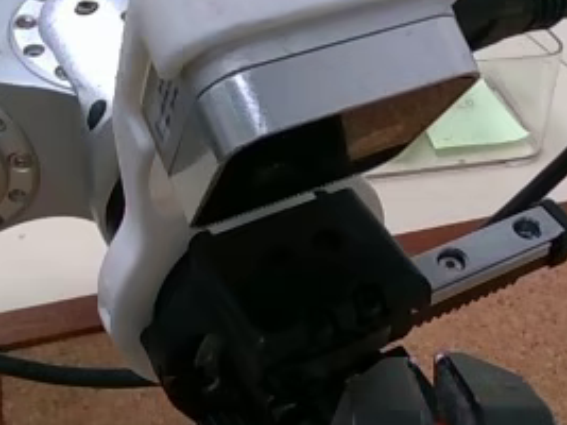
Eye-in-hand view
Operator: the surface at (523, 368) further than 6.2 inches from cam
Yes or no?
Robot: yes
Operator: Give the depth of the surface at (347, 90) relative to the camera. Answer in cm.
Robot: Its depth is about 11.1 centimeters.
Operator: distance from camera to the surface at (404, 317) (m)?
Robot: About 0.149 meters.
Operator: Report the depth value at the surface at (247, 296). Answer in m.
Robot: The depth is 0.146 meters.
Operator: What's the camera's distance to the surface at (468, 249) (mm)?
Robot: It's about 168 millimeters away.
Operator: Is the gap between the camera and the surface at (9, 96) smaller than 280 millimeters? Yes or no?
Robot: yes
